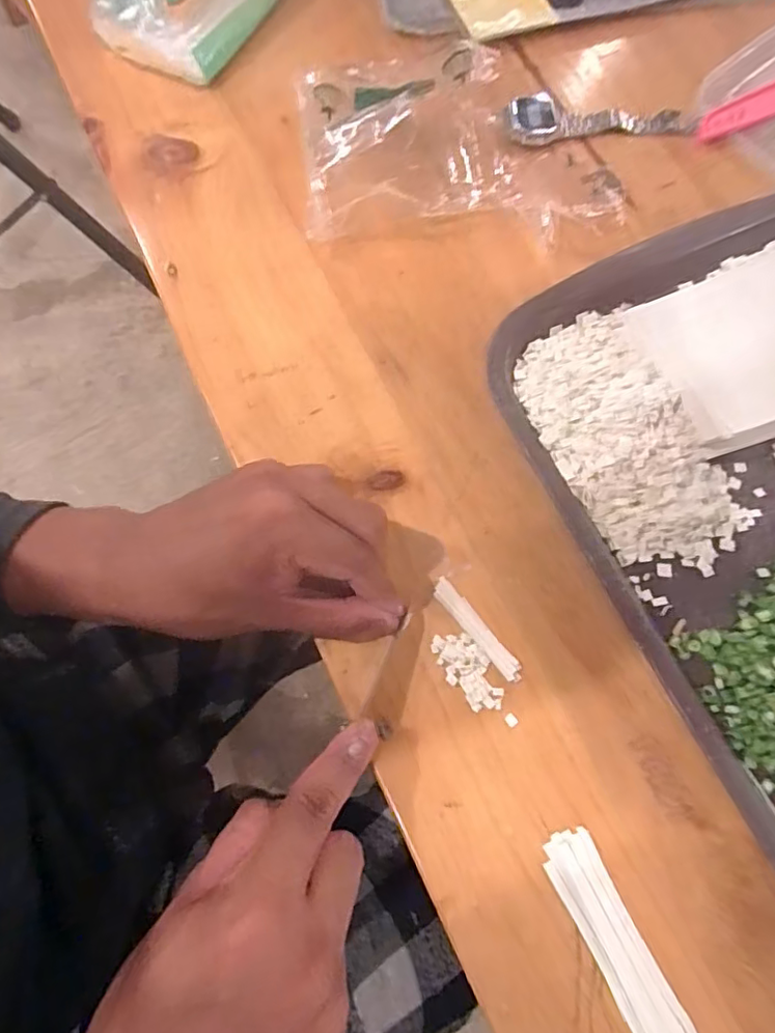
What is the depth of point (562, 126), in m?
0.385
